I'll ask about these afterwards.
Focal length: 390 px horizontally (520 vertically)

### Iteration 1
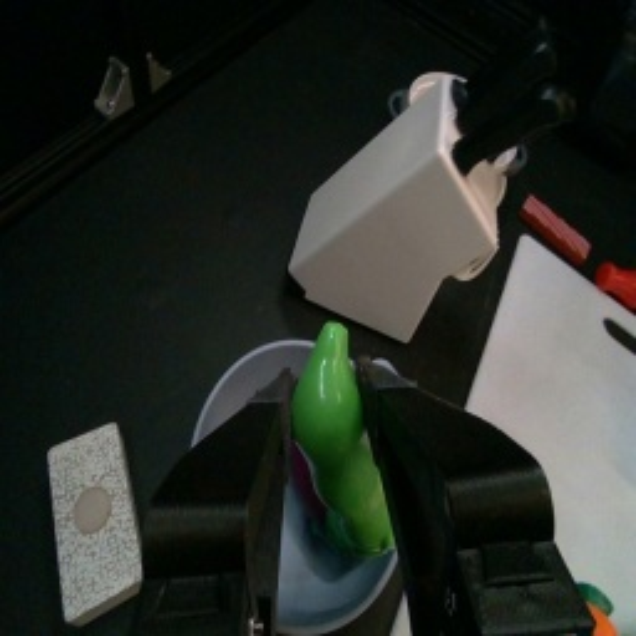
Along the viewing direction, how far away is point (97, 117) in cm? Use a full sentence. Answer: Point (97, 117) has a depth from the camera of 43.6cm.
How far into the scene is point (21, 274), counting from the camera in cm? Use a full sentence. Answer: In this image, the depth of point (21, 274) is roughly 35.6cm.
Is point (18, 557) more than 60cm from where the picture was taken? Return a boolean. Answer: false

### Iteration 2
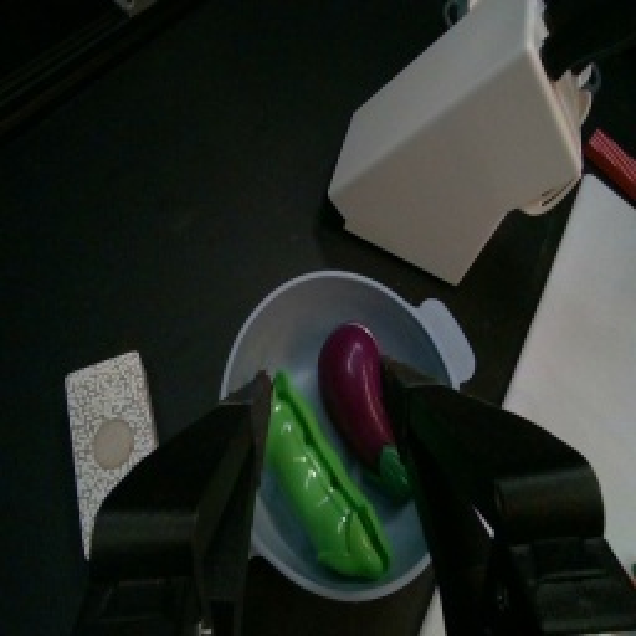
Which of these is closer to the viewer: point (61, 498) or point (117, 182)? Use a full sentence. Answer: Out of point (61, 498) and point (117, 182), closest to the camera is point (61, 498).
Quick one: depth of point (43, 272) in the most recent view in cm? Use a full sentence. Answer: Point (43, 272) in the most recent view is at a depth of 30.6cm.
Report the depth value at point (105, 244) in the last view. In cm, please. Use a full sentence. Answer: From where the picture was taken, point (105, 244) in the last view is about 32.2cm away.
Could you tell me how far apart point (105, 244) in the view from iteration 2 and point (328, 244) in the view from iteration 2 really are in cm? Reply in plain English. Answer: Straight-line distance, point (105, 244) in the view from iteration 2 to point (328, 244) in the view from iteration 2: 19.0cm.
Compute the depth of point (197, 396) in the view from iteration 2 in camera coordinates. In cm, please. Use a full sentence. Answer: From the lens, point (197, 396) in the view from iteration 2 is about 29.6cm away.
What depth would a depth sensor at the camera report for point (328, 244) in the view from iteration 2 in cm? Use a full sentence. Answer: Seen from the camera, point (328, 244) in the view from iteration 2 lies at a depth of 35.6cm.
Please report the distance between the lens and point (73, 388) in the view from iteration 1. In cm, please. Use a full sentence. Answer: The distance from the camera to point (73, 388) in the view from iteration 1 is 32.1cm.
